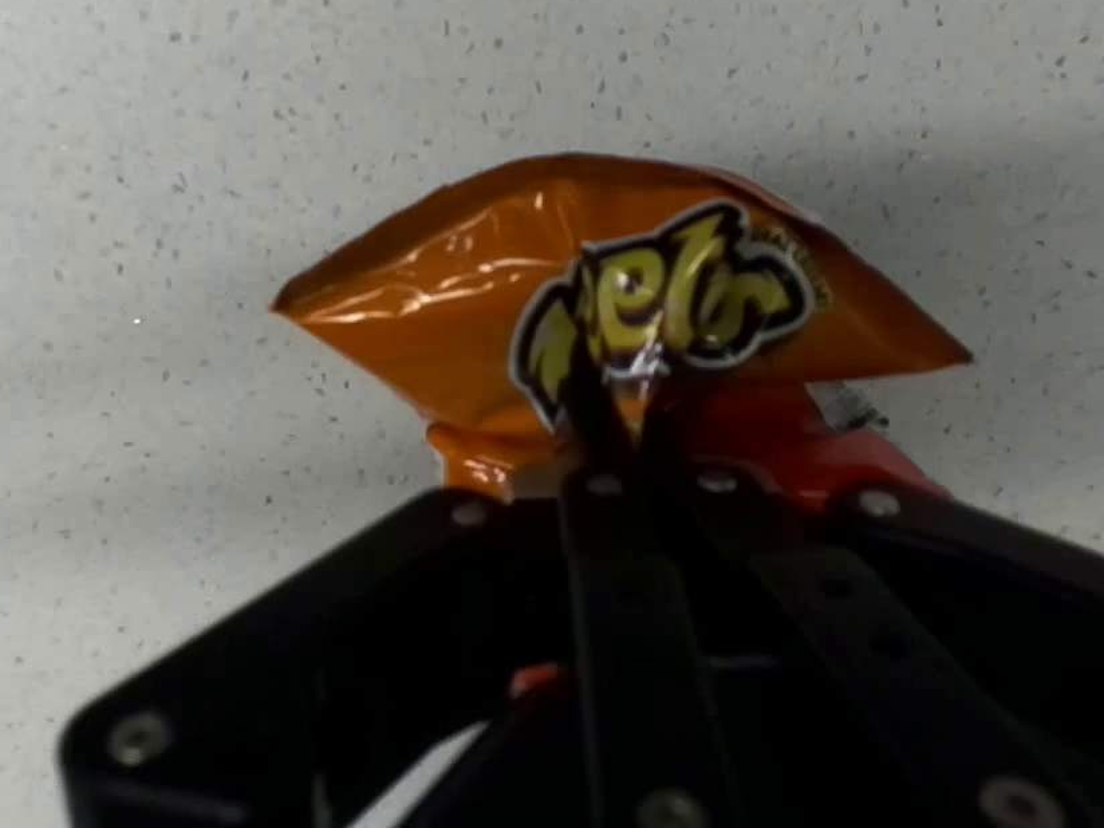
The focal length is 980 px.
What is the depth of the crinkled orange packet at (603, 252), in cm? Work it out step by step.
Real size ≈ 4.1 cm
Opposite edges: (582, 155), (640, 416)
Size in pixels = sqrt((640 - 582)^2 + (416 - 155)^2) = 267 px
Depth = focal length * real size / size in pixels = 980 * 4.1 / 267 = 15.0 cm
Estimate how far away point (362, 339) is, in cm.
15.7
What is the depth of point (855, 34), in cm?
26.9
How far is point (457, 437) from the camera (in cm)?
16.5
